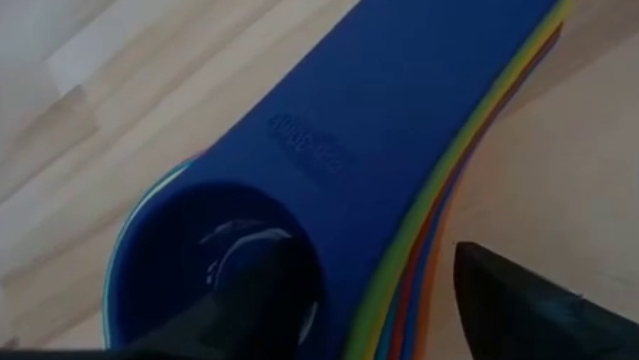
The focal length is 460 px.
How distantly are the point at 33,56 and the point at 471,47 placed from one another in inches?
8.32

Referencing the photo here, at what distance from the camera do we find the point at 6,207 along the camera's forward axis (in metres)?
0.217

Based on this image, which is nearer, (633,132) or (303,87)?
(303,87)

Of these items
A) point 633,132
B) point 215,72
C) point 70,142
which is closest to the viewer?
point 633,132

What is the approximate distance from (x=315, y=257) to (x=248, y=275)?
14mm

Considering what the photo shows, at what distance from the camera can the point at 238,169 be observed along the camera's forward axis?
0.095 metres

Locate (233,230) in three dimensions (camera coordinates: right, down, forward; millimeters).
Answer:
(-20, 12, 110)

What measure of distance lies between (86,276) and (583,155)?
19.3 cm

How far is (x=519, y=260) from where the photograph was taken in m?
0.138

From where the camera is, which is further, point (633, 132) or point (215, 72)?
point (215, 72)

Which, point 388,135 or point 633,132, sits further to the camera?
point 633,132

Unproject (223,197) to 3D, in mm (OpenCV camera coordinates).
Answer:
(-20, 4, 100)

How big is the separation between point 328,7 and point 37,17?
0.146 meters

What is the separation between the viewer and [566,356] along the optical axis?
0.062 metres

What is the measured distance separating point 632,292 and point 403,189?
8.9cm

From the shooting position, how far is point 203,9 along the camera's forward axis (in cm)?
18.9

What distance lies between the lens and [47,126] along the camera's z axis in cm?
21.3

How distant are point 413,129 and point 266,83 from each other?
0.098m

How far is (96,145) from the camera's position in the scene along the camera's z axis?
20.2 centimetres

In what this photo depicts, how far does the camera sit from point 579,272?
0.132 metres

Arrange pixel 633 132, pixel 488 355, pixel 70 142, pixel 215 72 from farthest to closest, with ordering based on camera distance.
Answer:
pixel 70 142
pixel 215 72
pixel 633 132
pixel 488 355

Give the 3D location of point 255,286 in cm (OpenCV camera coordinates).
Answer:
(-1.1, 1.8, 7.9)

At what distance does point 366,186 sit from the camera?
0.088m
